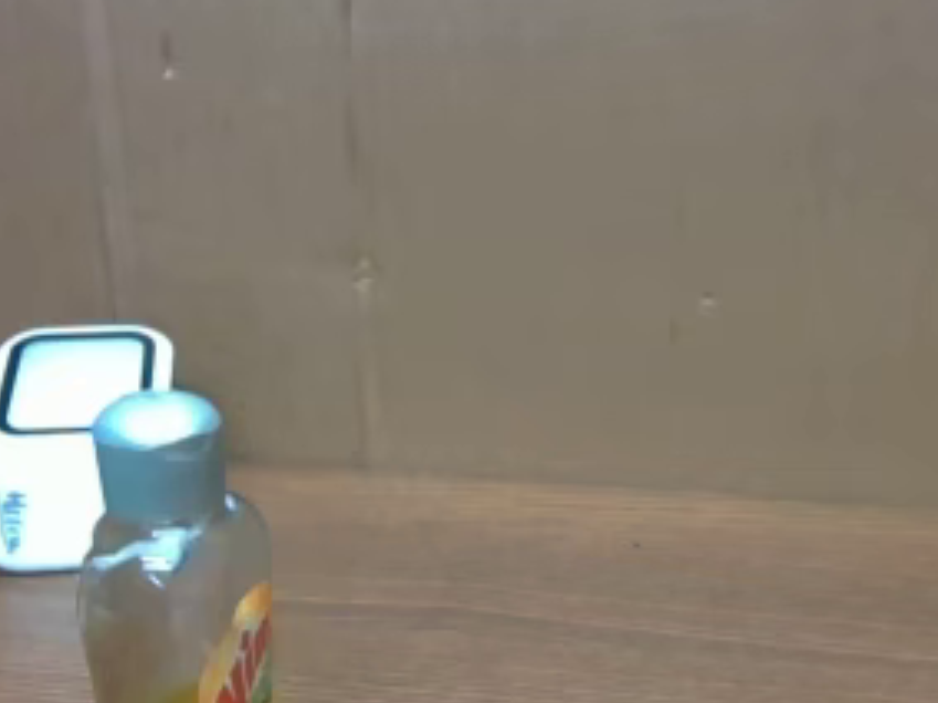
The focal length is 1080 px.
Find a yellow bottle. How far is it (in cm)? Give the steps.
Position in the image: (177, 565)
Endpoints: (94, 688), (268, 668)
Size in pixels = sqrt((268 - 94)**2 + (688 - 668)**2) = 175 px
Actual size ~ 4.6 cm
Distance = focal length * actual size / size in pixels = 1080 * 4.6 / 175 = 28.4 cm
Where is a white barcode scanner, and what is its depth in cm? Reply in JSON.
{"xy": [67, 369], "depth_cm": 54.7}
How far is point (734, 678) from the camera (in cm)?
45.9
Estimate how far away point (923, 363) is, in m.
0.587
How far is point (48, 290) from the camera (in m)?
0.628
